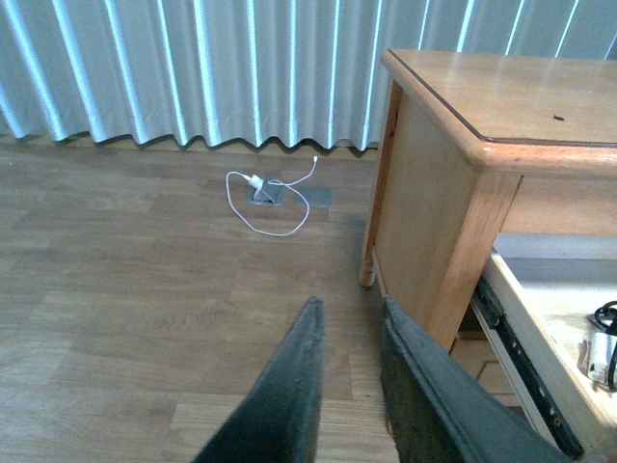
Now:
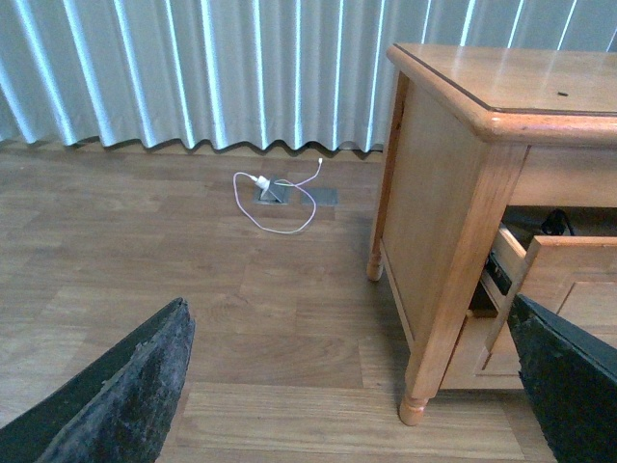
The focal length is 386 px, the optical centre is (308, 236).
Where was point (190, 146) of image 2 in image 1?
[183, 142]
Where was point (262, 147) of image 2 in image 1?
[256, 144]
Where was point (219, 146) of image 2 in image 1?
[212, 142]
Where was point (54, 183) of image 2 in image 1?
[43, 180]
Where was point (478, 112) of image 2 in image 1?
[470, 140]
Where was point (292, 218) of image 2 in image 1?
[285, 219]
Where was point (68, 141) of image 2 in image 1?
[58, 136]
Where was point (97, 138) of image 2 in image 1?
[88, 133]
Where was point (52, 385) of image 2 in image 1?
[37, 395]
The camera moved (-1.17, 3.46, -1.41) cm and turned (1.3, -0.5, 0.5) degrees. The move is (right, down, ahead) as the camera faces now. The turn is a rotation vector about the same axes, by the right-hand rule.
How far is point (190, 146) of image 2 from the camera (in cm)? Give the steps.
In image 1: (183, 142)
Lens distortion: small
With the camera's turn undone = (183, 142) rotated by (-1.3, 0.5, -0.5) degrees = (187, 153)
Parallax in y = 153 − 146 = 7 px, too small to triangulate
Estimated depth ≈ 169.4 cm
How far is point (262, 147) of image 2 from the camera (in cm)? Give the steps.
In image 1: (256, 144)
Lens distortion: small
With the camera's turn undone = (256, 144) rotated by (-1.3, 0.5, -0.5) degrees = (259, 154)
Parallax in y = 154 − 147 = 7 px, too small to triangulate
Estimated depth ≈ 172.1 cm
